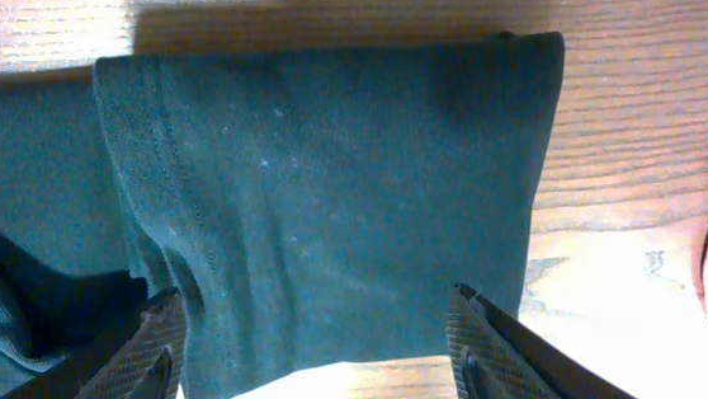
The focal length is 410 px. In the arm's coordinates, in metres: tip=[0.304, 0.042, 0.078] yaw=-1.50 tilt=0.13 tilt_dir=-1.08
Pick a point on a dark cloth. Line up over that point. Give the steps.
Dark cloth: pixel (321, 187)
Spot straight below the gripper: (295, 205)
Gap right in the image ≈ 0.010 m
Gap up in the image ≈ 0.007 m
Image right, in the arm's axes = (cos(yaw), sin(yaw)) = (cos(-1.50), sin(-1.50)) = (0.071, -0.997)
Image up, in the arm's axes = (-sin(yaw), cos(yaw)) = (0.997, 0.071)
Move = gap right * image right + gap up * image up = 0.010 * (0.071, -0.997) + 0.007 * (0.997, 0.071) = (0.008, -0.009) m
Goal = tip + move = (0.304, 0.042) + (0.008, -0.009) = (0.312, 0.033) m
Distance to move = sqrt(0.008^2 + (-0.009)^2) = 0.012 m
Lined up to begin with (within 0.02 m)? 0.012 < 0.02, so yes
